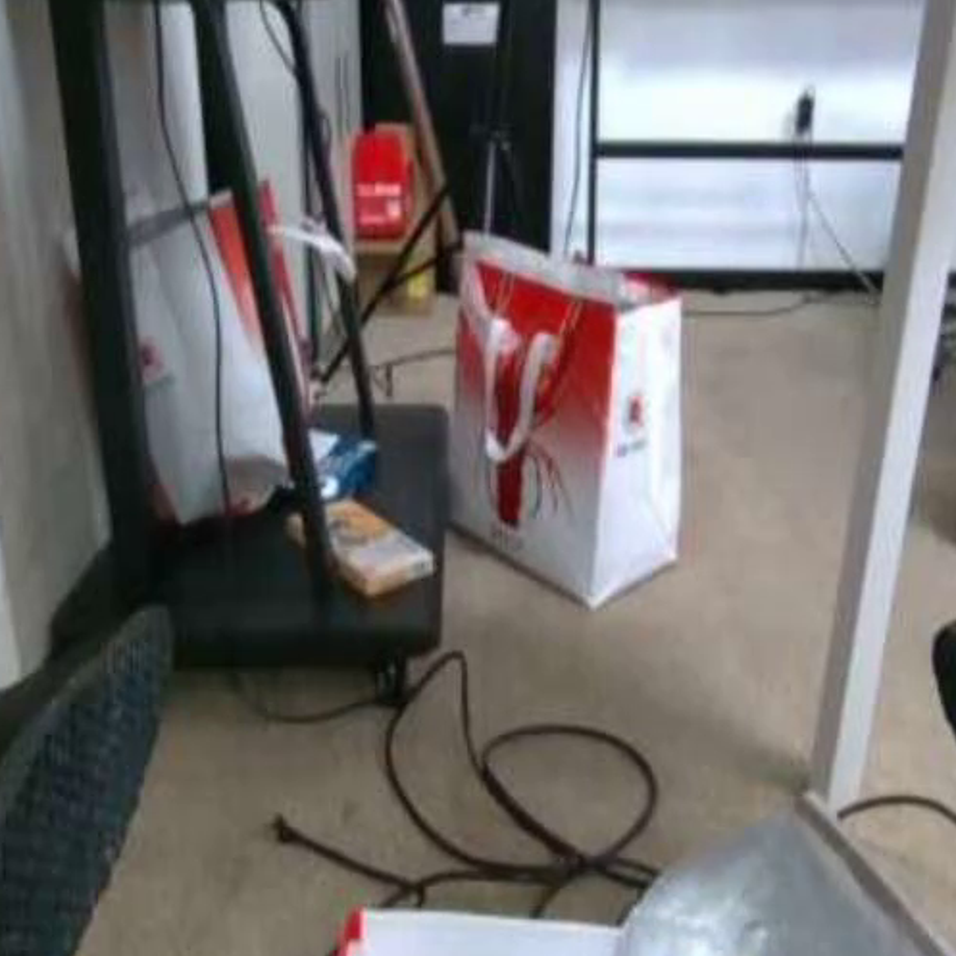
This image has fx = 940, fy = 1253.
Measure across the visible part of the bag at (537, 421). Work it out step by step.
True size ≈ 31.8 cm
Edge pixels: (453, 416), (680, 430)
Apparent size = √((680 − 453)² + (430 − 416)²) = 227 px
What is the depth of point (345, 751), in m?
0.97
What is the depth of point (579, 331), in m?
1.16
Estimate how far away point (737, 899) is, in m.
0.35
